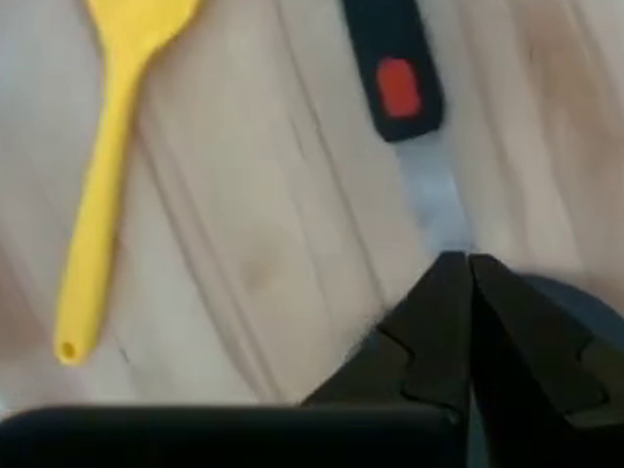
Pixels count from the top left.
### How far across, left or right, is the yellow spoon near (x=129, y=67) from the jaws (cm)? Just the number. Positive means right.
-11.1

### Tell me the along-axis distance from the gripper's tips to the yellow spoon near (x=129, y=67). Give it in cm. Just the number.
13.0

